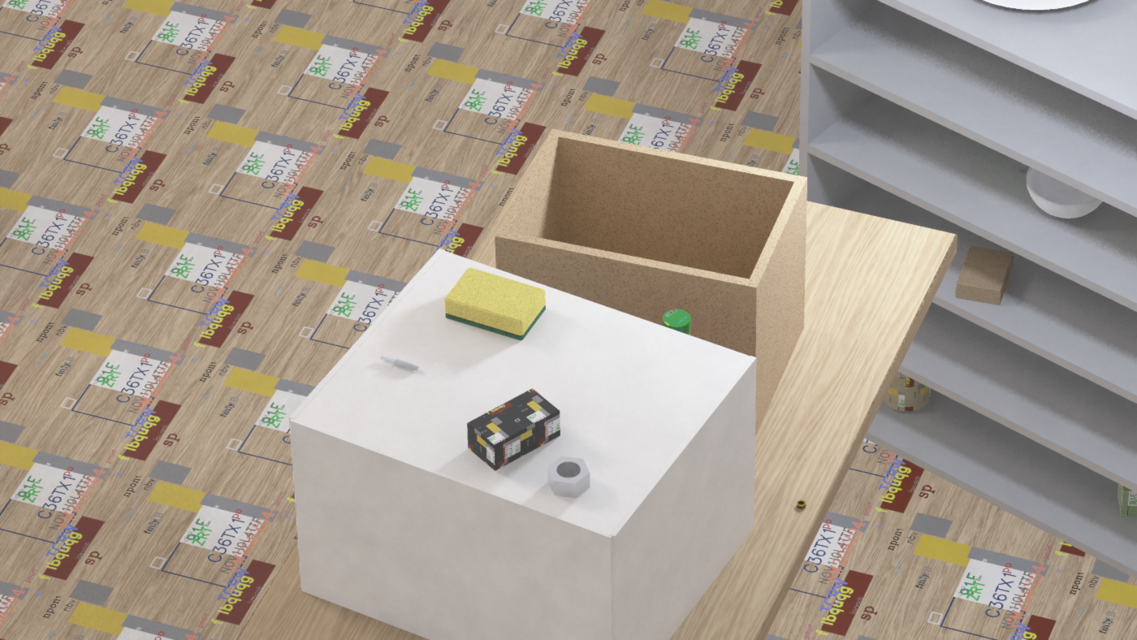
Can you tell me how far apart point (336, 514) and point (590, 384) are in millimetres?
301

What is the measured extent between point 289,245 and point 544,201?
4.887 feet

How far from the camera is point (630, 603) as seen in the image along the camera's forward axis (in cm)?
490.3

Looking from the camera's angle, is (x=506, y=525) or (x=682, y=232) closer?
(x=506, y=525)

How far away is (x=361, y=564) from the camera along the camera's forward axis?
502.7cm

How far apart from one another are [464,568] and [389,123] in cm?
212.7

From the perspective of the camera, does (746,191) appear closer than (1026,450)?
Yes

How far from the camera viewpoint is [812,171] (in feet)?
20.500

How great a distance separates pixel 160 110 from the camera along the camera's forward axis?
23.060 feet

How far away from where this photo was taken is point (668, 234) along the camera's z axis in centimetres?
538.5

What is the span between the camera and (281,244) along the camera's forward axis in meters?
6.786

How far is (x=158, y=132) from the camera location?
275.09 inches

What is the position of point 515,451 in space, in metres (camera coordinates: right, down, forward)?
(-0.055, 0.135, 4.885)

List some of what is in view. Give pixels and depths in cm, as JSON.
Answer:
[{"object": "plug", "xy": [401, 363], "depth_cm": 500.2}, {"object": "box", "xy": [513, 429], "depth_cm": 487.6}]

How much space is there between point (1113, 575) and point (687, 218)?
3.758 ft

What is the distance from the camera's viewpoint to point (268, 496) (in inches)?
251.14

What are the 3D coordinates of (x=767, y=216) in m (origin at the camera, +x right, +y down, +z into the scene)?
(0.223, -0.116, 5.322)

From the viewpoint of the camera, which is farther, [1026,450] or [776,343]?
[1026,450]
